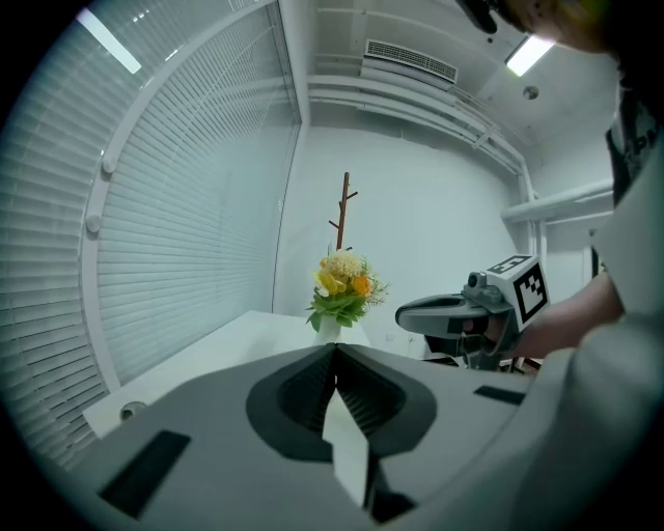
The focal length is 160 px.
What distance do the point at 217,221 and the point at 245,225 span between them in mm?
215

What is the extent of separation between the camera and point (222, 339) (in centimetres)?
46.9

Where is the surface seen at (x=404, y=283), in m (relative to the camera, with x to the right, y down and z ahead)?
(0.739, 0.189, 1.548)

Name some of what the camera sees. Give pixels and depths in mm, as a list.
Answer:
- flowers [343,286]: 266 mm

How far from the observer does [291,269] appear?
152.5cm

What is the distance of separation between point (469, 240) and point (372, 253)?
130.2 centimetres

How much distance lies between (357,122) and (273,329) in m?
2.314

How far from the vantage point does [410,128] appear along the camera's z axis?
1.547 m

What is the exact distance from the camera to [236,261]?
0.675m

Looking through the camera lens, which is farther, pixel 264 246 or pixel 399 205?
pixel 399 205

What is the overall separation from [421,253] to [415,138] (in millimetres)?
1519

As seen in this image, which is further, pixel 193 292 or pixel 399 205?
pixel 399 205

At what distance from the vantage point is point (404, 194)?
1543 mm

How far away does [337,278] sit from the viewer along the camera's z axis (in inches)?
10.54

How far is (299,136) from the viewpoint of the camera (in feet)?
4.086

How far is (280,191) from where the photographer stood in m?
1.128

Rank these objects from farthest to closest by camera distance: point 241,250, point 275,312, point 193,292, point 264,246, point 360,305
point 275,312
point 264,246
point 241,250
point 193,292
point 360,305

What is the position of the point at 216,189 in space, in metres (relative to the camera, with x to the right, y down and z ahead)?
(-0.434, -0.284, 0.467)
